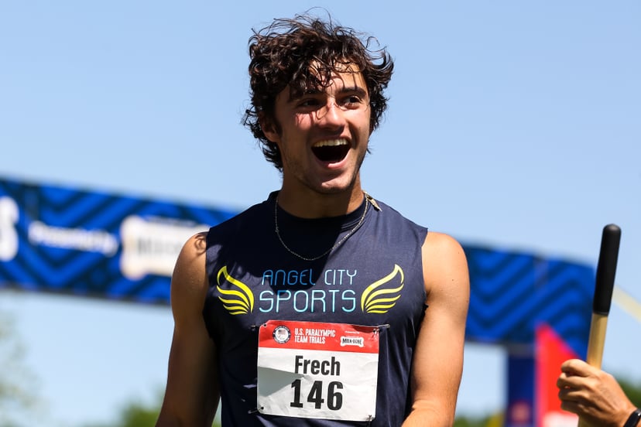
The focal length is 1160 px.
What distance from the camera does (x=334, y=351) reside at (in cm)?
428

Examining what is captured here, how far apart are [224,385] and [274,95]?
3.85 feet

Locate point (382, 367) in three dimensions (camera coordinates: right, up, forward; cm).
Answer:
(23, -57, 428)

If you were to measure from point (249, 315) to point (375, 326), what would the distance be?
0.48 meters

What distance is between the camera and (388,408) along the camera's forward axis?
427 cm

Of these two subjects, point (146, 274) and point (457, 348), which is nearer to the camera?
point (457, 348)

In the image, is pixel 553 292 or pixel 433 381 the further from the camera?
pixel 553 292

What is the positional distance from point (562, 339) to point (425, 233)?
1600 centimetres

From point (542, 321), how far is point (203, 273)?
52.6 ft

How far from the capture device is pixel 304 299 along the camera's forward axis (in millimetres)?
4371

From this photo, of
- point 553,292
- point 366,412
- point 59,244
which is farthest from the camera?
point 553,292

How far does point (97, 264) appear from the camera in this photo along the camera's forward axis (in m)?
15.7

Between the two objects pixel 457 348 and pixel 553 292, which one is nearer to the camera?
pixel 457 348

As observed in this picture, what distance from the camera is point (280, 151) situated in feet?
16.1

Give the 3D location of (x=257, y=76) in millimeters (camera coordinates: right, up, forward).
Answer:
(-259, 565, 4762)

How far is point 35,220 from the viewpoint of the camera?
1490 cm

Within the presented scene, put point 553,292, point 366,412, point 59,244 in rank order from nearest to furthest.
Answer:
point 366,412 < point 59,244 < point 553,292

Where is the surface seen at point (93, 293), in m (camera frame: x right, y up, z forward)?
(-3.07, -1.08, 15.68)

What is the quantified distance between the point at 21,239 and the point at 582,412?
1164 cm

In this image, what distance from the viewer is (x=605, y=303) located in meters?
4.23

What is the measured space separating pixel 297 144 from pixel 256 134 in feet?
2.25

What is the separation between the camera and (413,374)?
4324 millimetres

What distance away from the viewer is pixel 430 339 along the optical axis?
4.31 m
